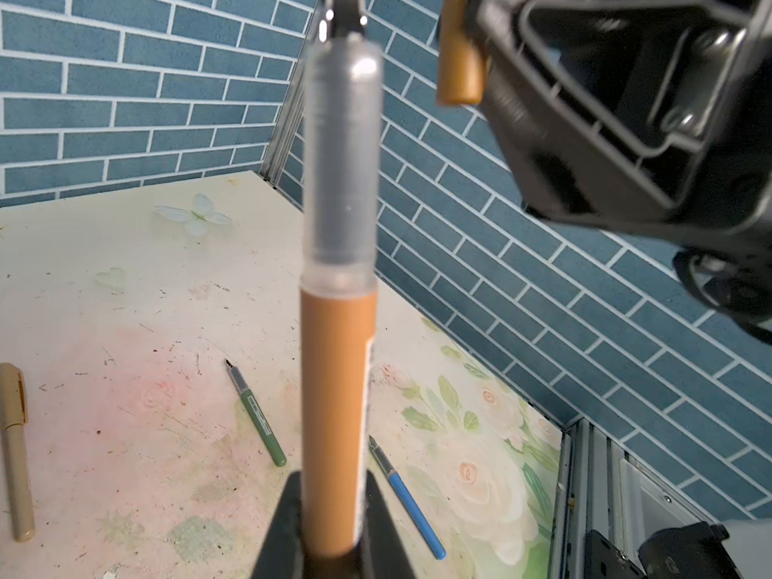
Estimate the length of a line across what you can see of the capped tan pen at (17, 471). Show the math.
True size ≈ 13.8 cm
Opposite edges: (6, 363), (25, 540)
Size in pixels = sqrt((25 - 6)^2 + (540 - 363)^2) = 178 px
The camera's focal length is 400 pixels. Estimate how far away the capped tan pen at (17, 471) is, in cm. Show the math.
Distance from the camera = focal length * true size / size in pixels = 400 * 13.8 / 178 = 31.0 cm
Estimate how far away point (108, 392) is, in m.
0.372
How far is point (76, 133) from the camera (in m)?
0.503
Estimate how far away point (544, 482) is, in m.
0.523
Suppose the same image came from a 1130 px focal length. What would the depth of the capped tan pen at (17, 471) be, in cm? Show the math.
Distance from the camera = focal length * true size / size in pixels = 1130 * 13.8 / 178 = 87.6 cm
